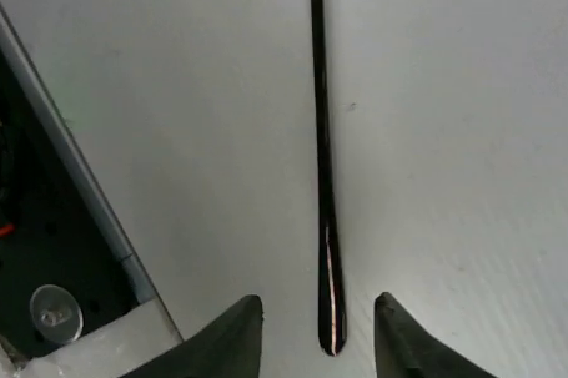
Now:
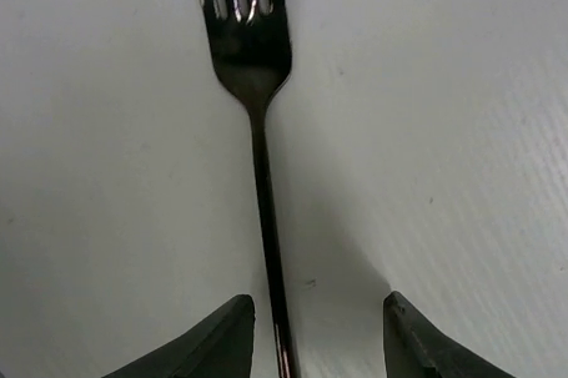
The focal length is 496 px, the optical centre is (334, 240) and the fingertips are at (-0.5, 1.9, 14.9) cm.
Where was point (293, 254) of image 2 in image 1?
[337, 87]
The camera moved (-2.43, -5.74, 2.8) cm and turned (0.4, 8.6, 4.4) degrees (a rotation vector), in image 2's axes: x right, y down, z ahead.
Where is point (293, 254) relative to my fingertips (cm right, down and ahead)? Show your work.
Match in image 1: (337, 87)
Lens distortion: small
Corrected for the turn = (337, 87) rotated by (-0.4, -8.6, -4.4) degrees = (250, 92)
Shift in y = 92 - 254 = -162 px
Pixels from centre = 92 - 240 = -148 px
Depth = (focal length × move down - pixels from centre × move ahead) / shift = (496 × (-5.74) - (-148) × 2.8) / (-162) = (-2847.04 - (-414.4)) / (-162) = -2432.64 / (-162) = 15.0 cm
Right of the camera = (x - centre x) × depth / focal length = (293 - 334) × 15.0 / 496 = -1.2 cm
Down from the camera = (y - centre y) × depth / focal length = (254 - 240) × 15.0 / 496 = 0.4 cm
Offset = (right, down, depth) - fingertips = (-1.2, 0.4, 15.0) - (-0.5, 1.9, 14.9) = (-0.7, -1.5, 0.1) cm
Would the fingertips close on that exact spot? maybe
